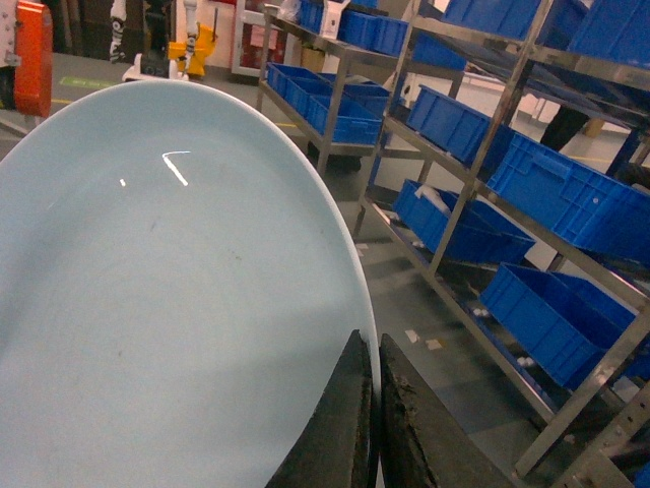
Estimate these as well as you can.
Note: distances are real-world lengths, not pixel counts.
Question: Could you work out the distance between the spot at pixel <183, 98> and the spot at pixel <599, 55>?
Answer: ~1317 millimetres

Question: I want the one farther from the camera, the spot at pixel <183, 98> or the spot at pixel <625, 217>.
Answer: the spot at pixel <625, 217>

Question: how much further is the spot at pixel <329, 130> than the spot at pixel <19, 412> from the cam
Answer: ~2224 millimetres

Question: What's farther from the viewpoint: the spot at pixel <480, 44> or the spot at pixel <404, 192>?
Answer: the spot at pixel <404, 192>

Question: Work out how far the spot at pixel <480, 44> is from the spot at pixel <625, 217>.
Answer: ~763 millimetres

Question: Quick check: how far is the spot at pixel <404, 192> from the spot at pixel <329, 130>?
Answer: ~643 millimetres

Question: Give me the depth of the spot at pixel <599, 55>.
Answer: ~1080 millimetres

